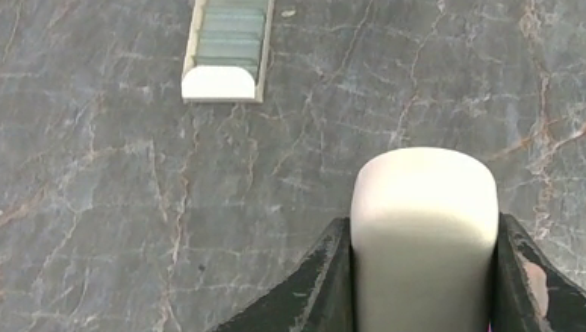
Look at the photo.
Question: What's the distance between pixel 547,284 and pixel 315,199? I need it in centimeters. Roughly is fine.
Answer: 17 centimetres

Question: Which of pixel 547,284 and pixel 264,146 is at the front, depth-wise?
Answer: Pixel 547,284

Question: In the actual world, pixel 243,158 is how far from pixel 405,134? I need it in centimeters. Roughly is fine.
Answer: 7 centimetres

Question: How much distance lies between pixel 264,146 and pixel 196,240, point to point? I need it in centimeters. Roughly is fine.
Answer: 5 centimetres

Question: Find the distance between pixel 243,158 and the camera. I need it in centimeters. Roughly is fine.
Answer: 28 centimetres

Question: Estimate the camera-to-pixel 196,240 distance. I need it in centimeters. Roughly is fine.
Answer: 27 centimetres

